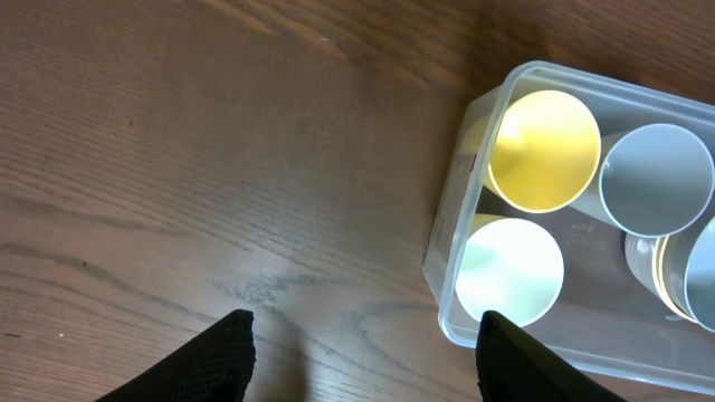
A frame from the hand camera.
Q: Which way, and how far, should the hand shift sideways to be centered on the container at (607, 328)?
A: Should be 0.242m right.
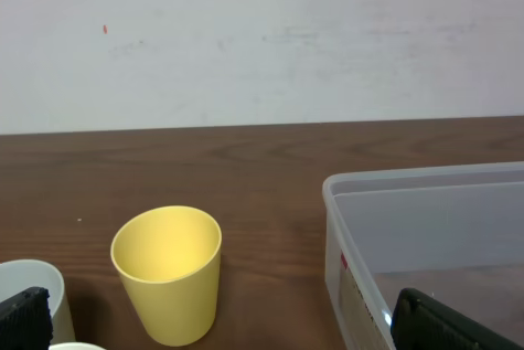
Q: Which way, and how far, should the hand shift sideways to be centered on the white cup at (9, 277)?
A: Should be 0.142m left.
